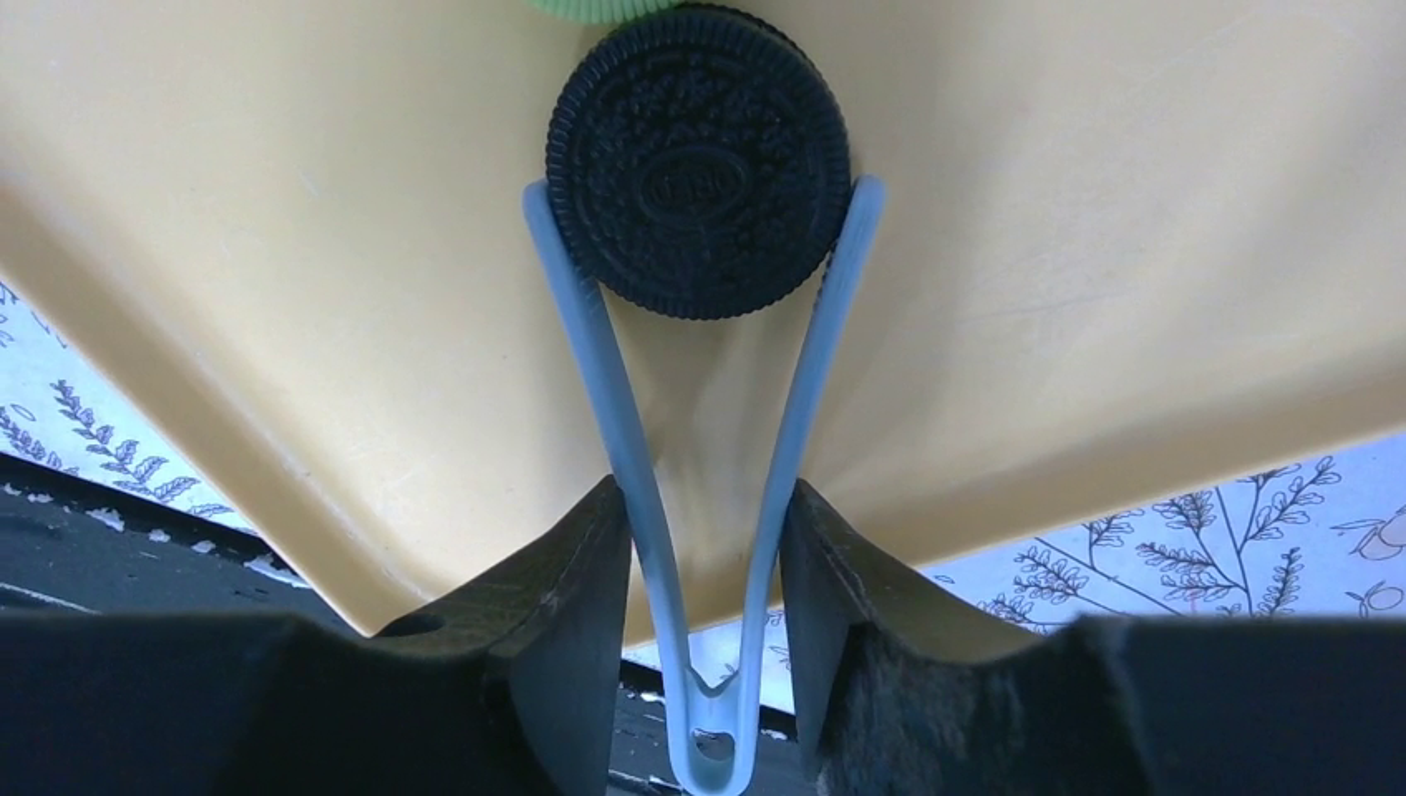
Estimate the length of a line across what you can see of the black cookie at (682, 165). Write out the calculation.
Actual size ≈ 4.4 cm
Edges: (549, 183), (847, 143)
Size in pixels = √((847 - 549)² + (183 - 143)²) = 301 px
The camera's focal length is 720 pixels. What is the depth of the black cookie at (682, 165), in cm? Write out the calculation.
Depth = focal length × actual size / size in pixels = 720 × 4.4 / 301 = 10.5 cm
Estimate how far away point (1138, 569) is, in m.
0.159
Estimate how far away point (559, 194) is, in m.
0.108
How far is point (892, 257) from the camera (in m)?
0.123
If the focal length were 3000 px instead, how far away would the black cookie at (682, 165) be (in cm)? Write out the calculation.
Depth = focal length × actual size / size in pixels = 3000 × 4.4 / 301 = 43.9 cm
